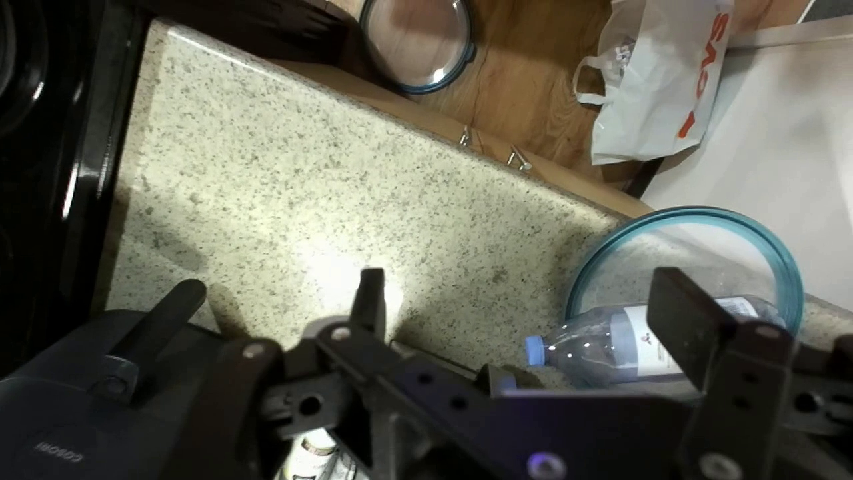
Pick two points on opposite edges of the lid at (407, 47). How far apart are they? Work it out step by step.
True size ≈ 28.4 cm
Endpoints: (366, 47), (474, 47)
Size in the image = 474 - 366 = 108 px
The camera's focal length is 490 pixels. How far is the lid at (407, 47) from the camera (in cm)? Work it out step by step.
Distance = focal length · true size / size in the image = 490 · 28.4 / 108 = 128.9 cm
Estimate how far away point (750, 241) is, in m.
0.52
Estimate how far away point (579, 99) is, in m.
1.28
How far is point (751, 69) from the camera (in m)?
1.04
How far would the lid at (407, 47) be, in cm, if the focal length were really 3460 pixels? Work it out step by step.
Distance = focal length · true size / size in the image = 3460 · 28.4 / 108 = 909.9 cm
